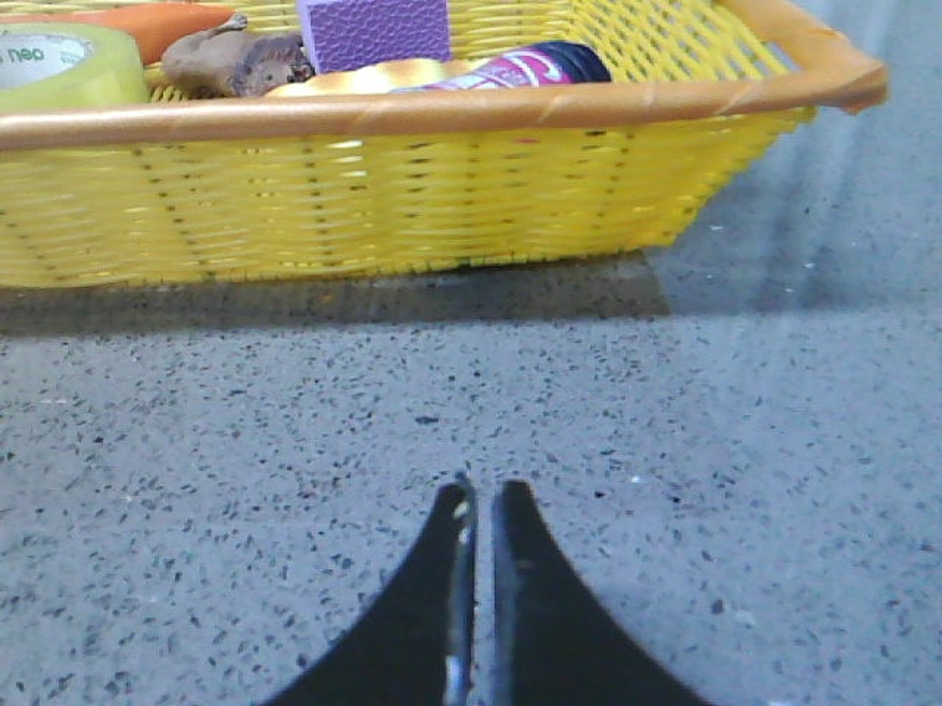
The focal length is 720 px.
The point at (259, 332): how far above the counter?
0.0 cm.
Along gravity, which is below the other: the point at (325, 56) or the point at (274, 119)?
The point at (325, 56).
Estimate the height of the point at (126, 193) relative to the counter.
5.2 cm.
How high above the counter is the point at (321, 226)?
3.4 cm.
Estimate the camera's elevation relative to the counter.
14.9 cm.
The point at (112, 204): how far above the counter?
4.8 cm.
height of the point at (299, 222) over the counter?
3.6 cm.
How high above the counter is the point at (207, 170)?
6.0 cm.
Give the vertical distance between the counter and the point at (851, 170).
0.0 cm.
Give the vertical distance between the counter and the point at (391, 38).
5.1 cm.
